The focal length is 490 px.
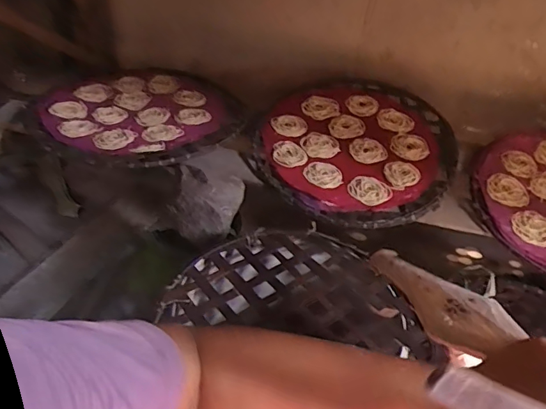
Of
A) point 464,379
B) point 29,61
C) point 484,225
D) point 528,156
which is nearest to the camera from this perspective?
point 464,379

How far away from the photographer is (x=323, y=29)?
4.468ft

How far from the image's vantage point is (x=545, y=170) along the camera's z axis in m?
0.95

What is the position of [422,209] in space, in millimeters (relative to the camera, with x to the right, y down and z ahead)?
(272, 10, 882)

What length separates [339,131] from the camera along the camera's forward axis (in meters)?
1.01

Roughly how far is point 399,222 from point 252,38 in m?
0.85

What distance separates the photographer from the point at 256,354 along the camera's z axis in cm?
37.7

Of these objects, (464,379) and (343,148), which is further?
(343,148)

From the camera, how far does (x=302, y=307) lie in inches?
25.96

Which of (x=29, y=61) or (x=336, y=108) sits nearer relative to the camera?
(x=336, y=108)

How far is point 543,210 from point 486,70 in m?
0.44

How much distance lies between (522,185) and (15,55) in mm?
1154

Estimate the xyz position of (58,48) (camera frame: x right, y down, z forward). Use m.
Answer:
(-0.495, -0.361, 1.124)

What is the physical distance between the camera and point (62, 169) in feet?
4.67

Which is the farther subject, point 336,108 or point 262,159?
point 336,108

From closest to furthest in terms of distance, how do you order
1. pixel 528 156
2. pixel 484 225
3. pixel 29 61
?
pixel 484 225 → pixel 528 156 → pixel 29 61

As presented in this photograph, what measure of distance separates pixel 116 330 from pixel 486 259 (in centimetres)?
120.6

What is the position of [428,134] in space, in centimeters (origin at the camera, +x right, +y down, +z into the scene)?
(32.3, -14.5, 101.1)

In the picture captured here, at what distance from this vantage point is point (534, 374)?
1.091ft

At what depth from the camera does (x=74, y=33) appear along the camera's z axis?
1206 mm

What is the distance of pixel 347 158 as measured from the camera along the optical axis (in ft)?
3.19

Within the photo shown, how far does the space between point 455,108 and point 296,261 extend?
29.82 inches

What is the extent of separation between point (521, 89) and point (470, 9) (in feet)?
0.82
